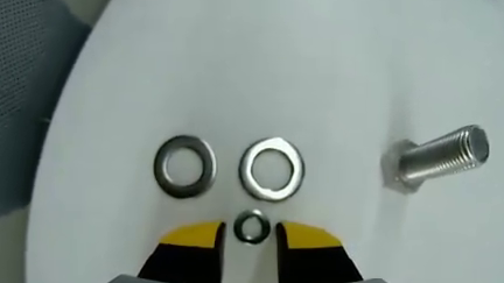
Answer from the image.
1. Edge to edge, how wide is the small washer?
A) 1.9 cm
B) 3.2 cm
A
